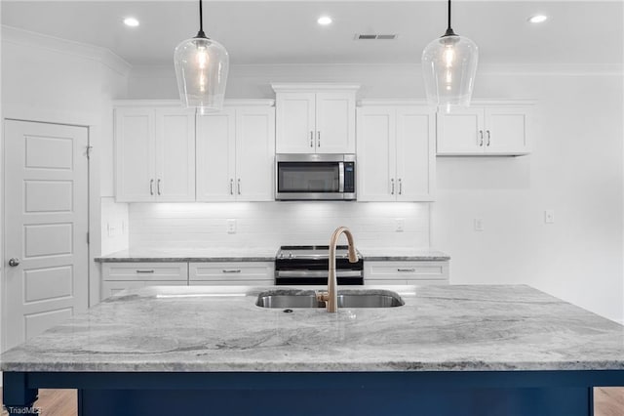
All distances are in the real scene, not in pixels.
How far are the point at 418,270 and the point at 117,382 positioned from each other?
2.76 m

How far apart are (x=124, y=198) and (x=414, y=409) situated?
3.21 metres

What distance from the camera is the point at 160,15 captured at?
9.89 feet

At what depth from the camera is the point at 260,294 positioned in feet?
6.90

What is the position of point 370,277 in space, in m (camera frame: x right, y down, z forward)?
(0.49, 0.59, 3.61)

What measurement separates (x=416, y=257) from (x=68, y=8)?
316 cm

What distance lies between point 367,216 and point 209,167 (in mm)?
1558

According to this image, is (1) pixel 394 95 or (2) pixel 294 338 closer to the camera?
(2) pixel 294 338

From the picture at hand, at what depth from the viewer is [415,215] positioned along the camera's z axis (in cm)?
417

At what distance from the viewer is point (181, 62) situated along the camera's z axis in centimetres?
176

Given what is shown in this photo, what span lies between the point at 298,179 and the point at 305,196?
0.54ft

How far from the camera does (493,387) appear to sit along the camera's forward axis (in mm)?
1336

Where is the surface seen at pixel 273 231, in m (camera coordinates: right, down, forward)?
(-0.38, 0.23, 4.19)

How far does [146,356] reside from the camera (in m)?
1.28

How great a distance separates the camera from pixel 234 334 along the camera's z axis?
4.90ft

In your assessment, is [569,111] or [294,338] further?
[569,111]

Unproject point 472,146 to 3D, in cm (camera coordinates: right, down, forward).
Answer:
(144, -55, 386)

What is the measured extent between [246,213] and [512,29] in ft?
9.02

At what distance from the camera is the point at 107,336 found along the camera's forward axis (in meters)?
1.48

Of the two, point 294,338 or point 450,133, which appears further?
point 450,133

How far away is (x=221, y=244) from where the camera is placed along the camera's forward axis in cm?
419
